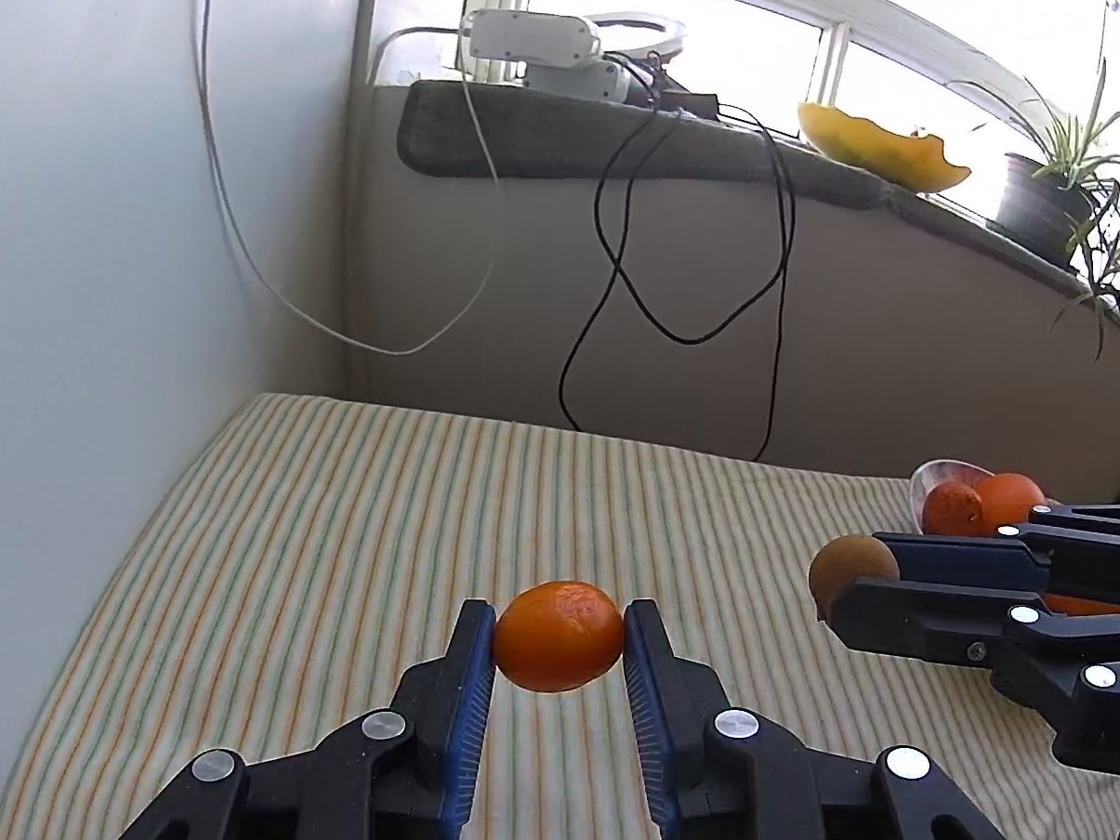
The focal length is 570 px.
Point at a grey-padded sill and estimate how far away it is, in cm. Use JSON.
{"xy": [664, 150], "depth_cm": 40.1}
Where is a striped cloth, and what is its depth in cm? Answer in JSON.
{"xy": [349, 522], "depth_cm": 26.0}
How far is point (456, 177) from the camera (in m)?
0.420
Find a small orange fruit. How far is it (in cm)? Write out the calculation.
Location: (560, 636)
Edges: (547, 582), (566, 692)
Apparent size = sqrt((566 - 547)**2 + (692 - 582)**2) = 112 px
Actual size ~ 2.3 cm
Depth = focal length * actual size / apparent size = 570 * 2.3 / 112 = 11.7 cm
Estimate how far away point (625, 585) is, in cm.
25.9
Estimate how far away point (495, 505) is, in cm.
28.6
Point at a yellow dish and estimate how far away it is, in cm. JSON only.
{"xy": [882, 140], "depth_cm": 39.6}
